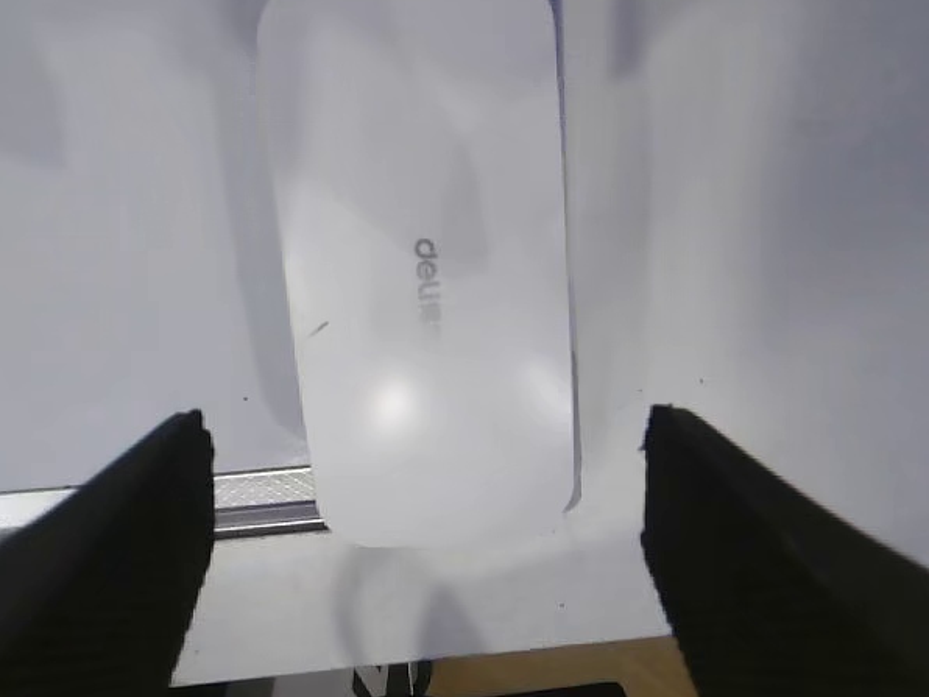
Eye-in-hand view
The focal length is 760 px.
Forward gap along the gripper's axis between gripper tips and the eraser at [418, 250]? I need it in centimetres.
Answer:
5.8 cm
